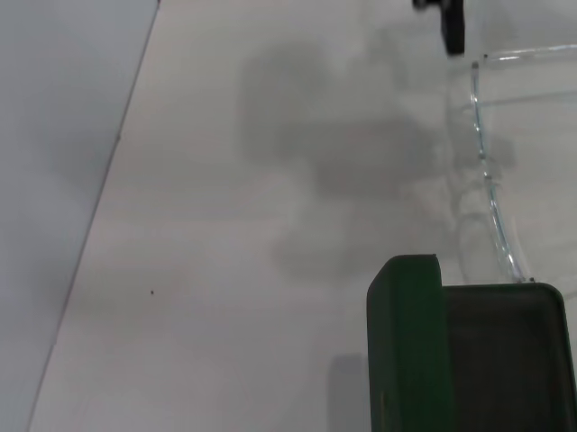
Query: What's the camera's distance to the spot at (x=360, y=328)? In m, please.
Result: 0.336 m
Query: How far is the spot at (x=100, y=67) from me, looking through this camera? In m, please.
Result: 0.417 m
Query: The spot at (x=39, y=35) — depth? In m, please.
Result: 0.355 m
Query: Depth of the spot at (x=62, y=52) from the viewer? In m, please.
Result: 0.376 m
Query: What is the Euclidean distance between the spot at (x=23, y=112) and the spot at (x=530, y=148)? In m, please.
Result: 0.317 m
